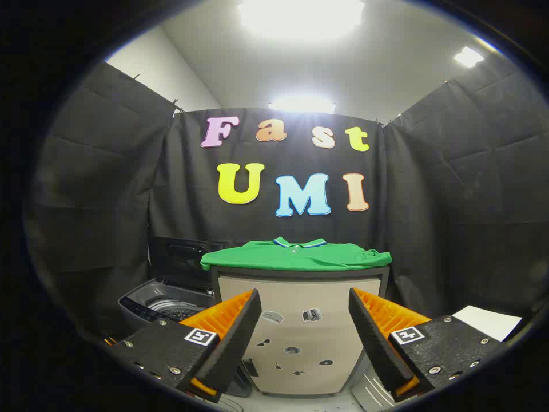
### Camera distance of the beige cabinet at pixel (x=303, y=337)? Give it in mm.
309 mm

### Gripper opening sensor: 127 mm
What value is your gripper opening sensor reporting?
The gripper opening sensor is reporting 127 mm.

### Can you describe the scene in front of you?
A green collared shirt is laid out on a pale surface, with your two black and orange gripper fingers in the foreground. Behind it, black curtains surround the area and colourful letters spell "Fast UMI". An open top-loading washing machine stands to the left, and bright lights shine from the ceiling.

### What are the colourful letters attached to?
The colourful letters are on the black curtain at the back.

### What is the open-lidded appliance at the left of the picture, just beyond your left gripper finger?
A top-loading washing machine

